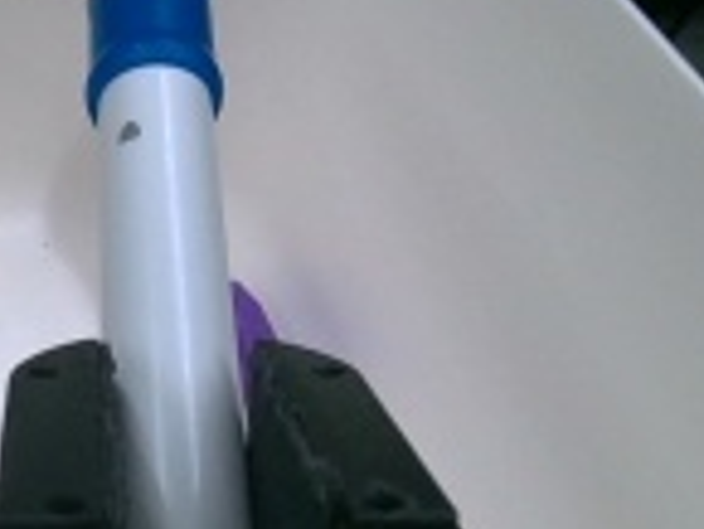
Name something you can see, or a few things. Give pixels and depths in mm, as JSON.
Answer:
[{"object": "blue cap", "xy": [152, 7], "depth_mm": 148}]

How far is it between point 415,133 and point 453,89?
0.053 feet

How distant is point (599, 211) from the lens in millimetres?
229

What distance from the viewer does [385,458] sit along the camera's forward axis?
0.08 m

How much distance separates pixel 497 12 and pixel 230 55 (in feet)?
0.28

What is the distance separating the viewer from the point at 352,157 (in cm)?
28.7

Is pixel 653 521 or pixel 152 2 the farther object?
pixel 653 521

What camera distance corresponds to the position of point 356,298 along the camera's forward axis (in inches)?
11.63

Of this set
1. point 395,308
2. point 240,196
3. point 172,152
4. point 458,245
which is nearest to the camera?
point 172,152

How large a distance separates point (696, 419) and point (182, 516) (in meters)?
0.15

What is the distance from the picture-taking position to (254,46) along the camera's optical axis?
29.4 cm

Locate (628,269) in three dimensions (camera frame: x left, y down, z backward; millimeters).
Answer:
(-52, 2, -225)

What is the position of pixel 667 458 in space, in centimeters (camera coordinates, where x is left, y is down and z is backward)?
(-6.0, 3.9, -22.4)

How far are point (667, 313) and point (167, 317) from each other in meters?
0.14

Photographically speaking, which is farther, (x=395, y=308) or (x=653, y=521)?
(x=395, y=308)

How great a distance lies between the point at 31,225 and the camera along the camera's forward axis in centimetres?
31.3

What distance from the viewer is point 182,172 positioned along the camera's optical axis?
0.412ft

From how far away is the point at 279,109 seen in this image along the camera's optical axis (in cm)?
29.9
